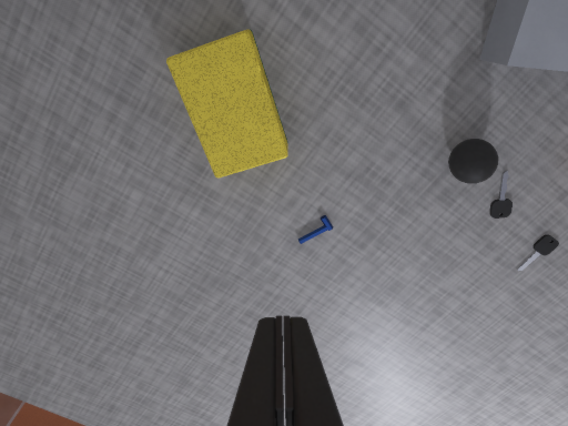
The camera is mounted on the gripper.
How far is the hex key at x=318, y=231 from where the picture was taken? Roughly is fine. I'd say 42 cm.
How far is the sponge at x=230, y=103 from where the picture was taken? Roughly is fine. I'd say 33 cm.
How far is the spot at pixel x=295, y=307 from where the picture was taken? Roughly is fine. I'd say 48 cm.
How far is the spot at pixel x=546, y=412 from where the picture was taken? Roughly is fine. I'd say 56 cm.
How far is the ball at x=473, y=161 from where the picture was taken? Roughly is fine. I'd say 35 cm.
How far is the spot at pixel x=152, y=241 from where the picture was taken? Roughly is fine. I'd say 43 cm.
